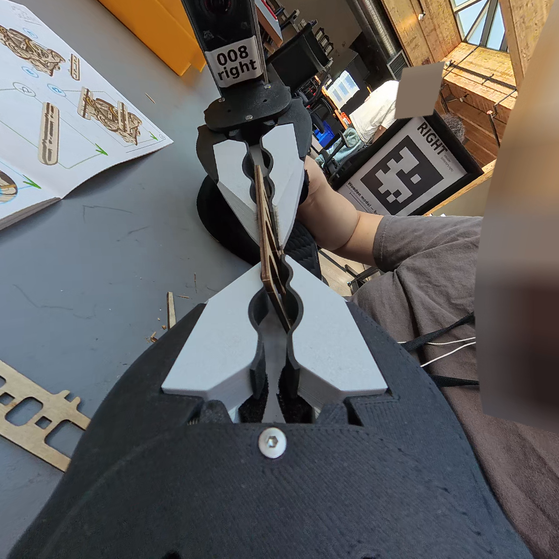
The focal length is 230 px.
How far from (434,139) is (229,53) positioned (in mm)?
619

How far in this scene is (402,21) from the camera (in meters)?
4.82

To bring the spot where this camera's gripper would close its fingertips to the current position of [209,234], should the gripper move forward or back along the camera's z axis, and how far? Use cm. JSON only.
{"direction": "forward", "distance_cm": 7.3}

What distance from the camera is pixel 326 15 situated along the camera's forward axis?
15.737 ft

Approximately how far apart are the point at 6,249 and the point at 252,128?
170mm

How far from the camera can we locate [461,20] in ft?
15.32

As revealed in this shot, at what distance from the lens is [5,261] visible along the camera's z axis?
11.2 centimetres

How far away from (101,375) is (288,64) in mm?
2415

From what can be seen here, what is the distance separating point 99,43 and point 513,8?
4.91m

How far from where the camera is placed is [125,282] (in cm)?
14.7

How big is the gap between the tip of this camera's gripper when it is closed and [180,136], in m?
0.22

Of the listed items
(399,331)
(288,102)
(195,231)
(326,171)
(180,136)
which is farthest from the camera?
(326,171)

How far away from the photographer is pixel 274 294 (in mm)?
108

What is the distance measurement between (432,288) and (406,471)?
13.11 inches

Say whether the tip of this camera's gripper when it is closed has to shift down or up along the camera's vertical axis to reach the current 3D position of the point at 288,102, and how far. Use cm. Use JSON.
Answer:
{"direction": "up", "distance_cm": 12.3}

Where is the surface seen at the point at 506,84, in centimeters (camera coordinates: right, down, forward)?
(401.9, -344.2, 414.8)

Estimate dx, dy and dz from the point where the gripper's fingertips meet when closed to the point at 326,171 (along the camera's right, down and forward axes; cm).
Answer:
(52.8, -119.5, 247.6)

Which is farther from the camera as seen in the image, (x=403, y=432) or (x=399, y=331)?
(x=399, y=331)

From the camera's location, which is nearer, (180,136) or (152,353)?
(152,353)

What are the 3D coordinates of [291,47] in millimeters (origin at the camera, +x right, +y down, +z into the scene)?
(82, -1667, 1681)

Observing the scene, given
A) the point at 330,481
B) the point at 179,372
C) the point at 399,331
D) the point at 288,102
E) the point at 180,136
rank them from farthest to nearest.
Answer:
the point at 399,331, the point at 180,136, the point at 288,102, the point at 179,372, the point at 330,481

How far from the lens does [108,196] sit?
6.61 inches

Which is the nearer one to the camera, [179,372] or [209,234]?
[179,372]

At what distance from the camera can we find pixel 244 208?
15.0 centimetres

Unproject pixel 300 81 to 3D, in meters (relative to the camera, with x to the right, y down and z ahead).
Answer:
(0.179, -1.678, 1.990)

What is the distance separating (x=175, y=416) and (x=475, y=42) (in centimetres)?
773.8

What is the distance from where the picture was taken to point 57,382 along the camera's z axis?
0.10 m
